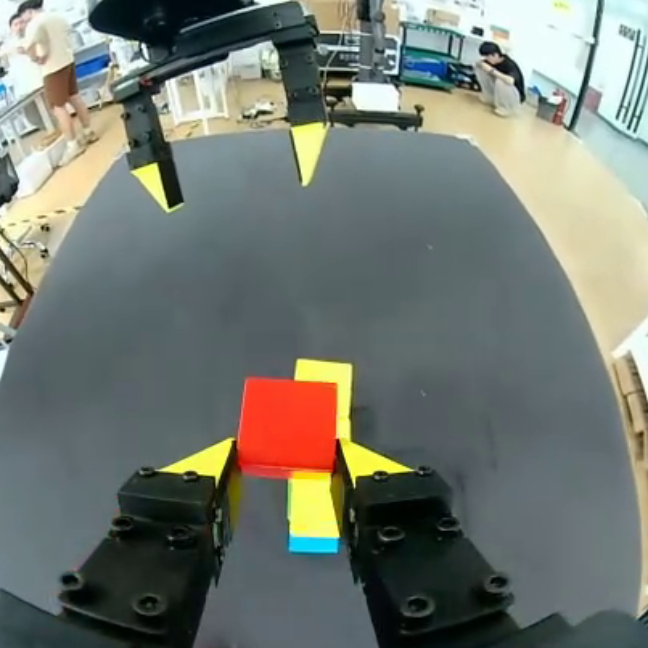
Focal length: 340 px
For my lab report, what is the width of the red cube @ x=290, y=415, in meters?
Roughly 0.030 meters.

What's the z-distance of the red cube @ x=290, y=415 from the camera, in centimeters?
The depth is 10.5 centimeters.

